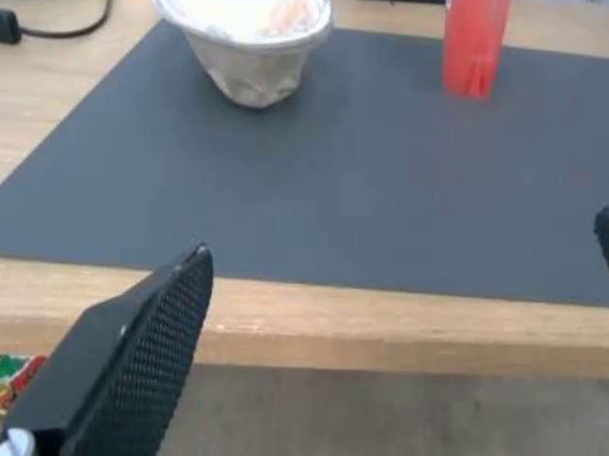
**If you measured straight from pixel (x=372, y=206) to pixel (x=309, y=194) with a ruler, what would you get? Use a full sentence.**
The vector from pixel (x=372, y=206) to pixel (x=309, y=194) has a length of 4.8 cm.

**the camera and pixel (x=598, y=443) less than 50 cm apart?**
No

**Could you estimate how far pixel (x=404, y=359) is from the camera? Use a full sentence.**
The distance between the lens and pixel (x=404, y=359) is 26.9 cm.

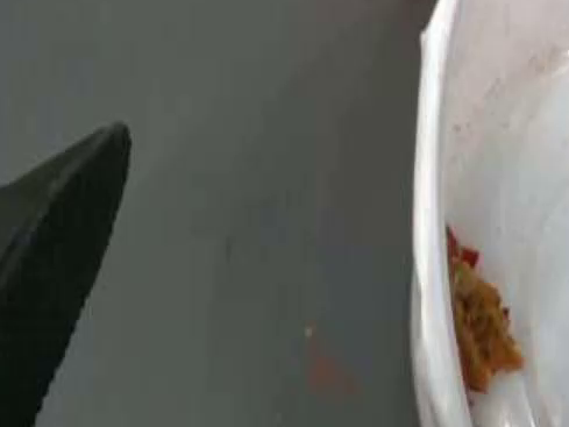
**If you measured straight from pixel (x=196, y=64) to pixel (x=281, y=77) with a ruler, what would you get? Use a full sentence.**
The vector from pixel (x=196, y=64) to pixel (x=281, y=77) has a length of 3.3 cm.

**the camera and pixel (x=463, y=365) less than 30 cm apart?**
Yes

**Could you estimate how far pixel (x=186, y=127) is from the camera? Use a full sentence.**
The distance between the lens and pixel (x=186, y=127) is 20.8 cm.

